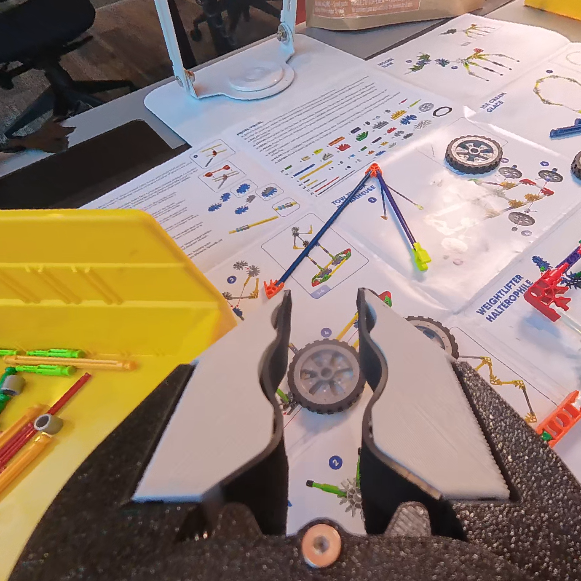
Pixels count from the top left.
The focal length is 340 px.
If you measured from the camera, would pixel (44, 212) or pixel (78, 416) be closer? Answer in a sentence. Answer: Between pixel (44, 212) and pixel (78, 416), the lens is nearest to pixel (44, 212).
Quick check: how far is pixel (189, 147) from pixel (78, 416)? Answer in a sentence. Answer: The real-world distance between pixel (189, 147) and pixel (78, 416) is approximately 26.9cm.
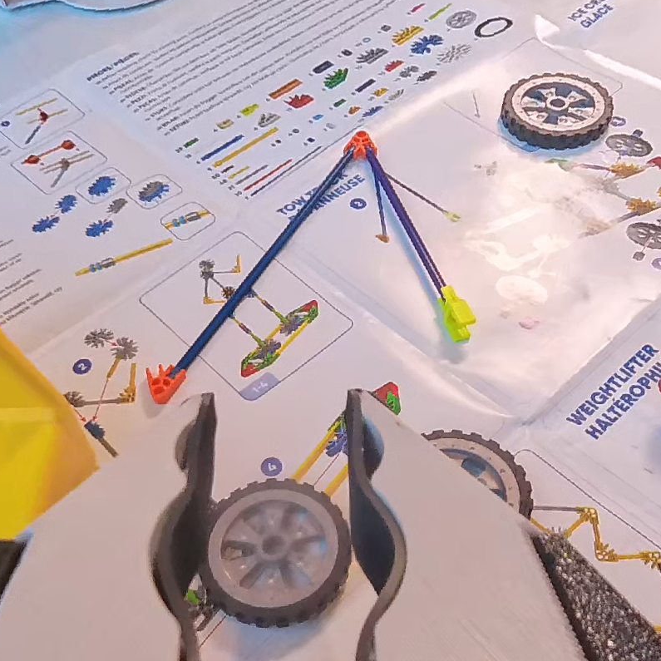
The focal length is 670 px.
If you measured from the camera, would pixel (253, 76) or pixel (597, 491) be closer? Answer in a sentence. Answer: Between pixel (253, 76) and pixel (597, 491), the lens is nearest to pixel (597, 491).
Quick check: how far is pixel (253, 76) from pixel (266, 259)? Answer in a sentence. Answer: The real-world distance between pixel (253, 76) and pixel (266, 259) is approximately 12.9cm.
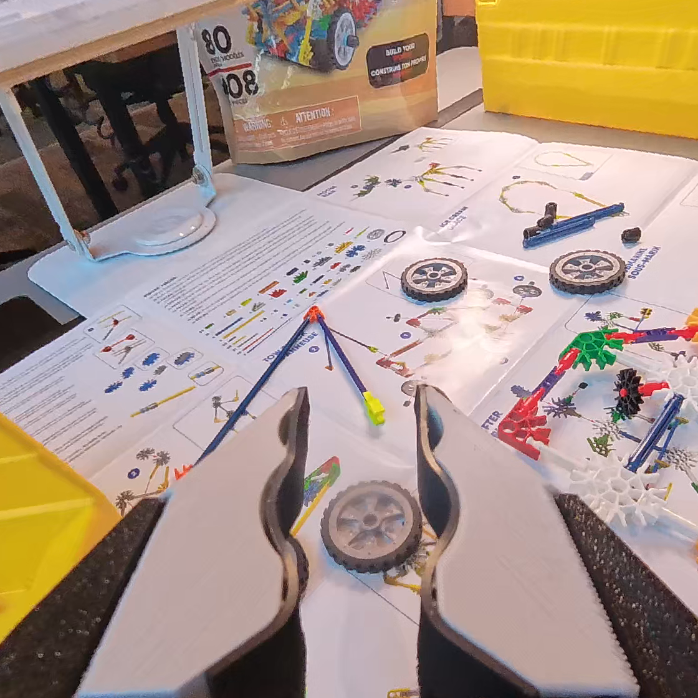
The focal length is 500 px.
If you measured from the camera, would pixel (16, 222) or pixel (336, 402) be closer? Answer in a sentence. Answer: Between pixel (16, 222) and pixel (336, 402), the lens is nearest to pixel (336, 402).
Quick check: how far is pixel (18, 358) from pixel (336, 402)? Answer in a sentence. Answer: The real-world distance between pixel (18, 358) and pixel (336, 402) is approximately 24.9cm.
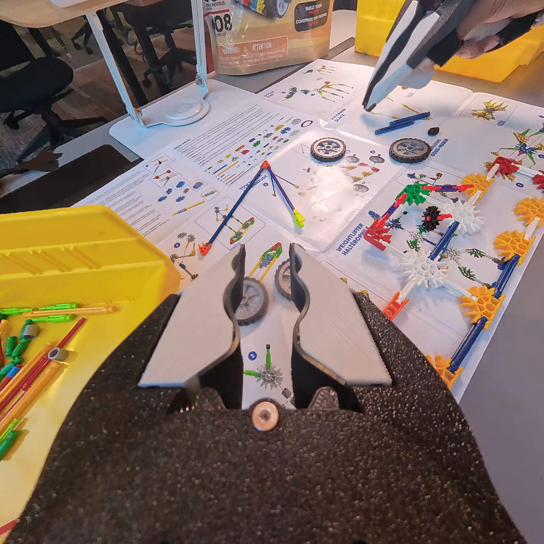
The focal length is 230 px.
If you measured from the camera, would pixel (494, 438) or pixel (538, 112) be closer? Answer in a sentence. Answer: Between pixel (494, 438) and pixel (538, 112), the lens is nearest to pixel (494, 438).
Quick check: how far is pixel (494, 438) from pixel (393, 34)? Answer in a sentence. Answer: The real-world distance between pixel (494, 438) and pixel (393, 34) is approximately 42.6cm.
